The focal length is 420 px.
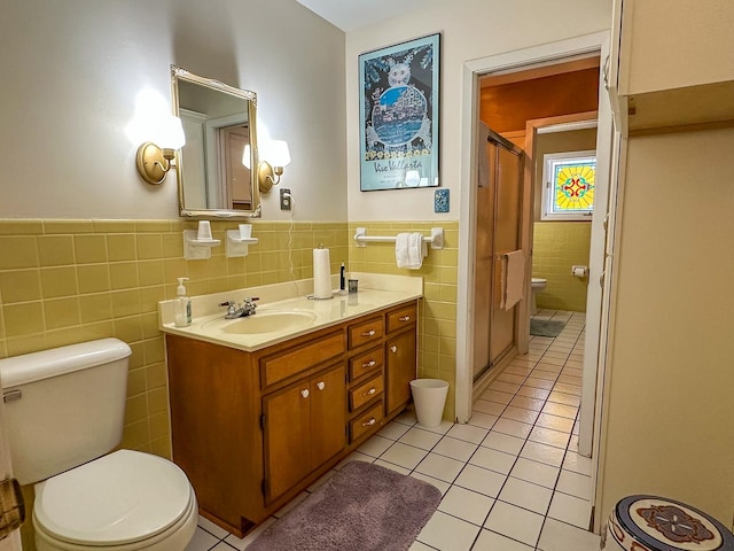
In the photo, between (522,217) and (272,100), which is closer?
(272,100)

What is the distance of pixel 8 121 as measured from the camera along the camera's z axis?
54.0 inches

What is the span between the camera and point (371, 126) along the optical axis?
274 cm

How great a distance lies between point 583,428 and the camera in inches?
89.3

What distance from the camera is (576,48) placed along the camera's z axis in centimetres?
211

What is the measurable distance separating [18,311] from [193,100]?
1112 millimetres

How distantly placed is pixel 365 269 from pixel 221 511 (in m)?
1.63

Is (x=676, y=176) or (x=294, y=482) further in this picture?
(x=294, y=482)

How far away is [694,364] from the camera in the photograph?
138 cm

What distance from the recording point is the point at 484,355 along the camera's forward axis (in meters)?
3.17

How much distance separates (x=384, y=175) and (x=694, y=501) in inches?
85.4

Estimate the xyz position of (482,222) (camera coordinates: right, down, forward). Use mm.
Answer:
(787, -364, 2859)

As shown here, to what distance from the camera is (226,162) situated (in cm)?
205

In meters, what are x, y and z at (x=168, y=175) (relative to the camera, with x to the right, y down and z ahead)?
(-0.87, -0.44, 1.83)

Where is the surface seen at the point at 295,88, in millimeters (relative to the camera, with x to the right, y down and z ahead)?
(-415, -1080, 2426)

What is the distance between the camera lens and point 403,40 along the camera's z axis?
2549 mm

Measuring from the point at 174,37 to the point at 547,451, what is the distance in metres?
2.76

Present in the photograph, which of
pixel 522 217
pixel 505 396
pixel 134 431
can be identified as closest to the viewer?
pixel 134 431

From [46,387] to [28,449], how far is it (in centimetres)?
20

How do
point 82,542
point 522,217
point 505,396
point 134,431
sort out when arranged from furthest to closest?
point 522,217 → point 505,396 → point 134,431 → point 82,542

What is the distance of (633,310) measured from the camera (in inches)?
56.9

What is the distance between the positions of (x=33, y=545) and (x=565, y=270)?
5600mm

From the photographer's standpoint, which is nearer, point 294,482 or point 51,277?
point 51,277
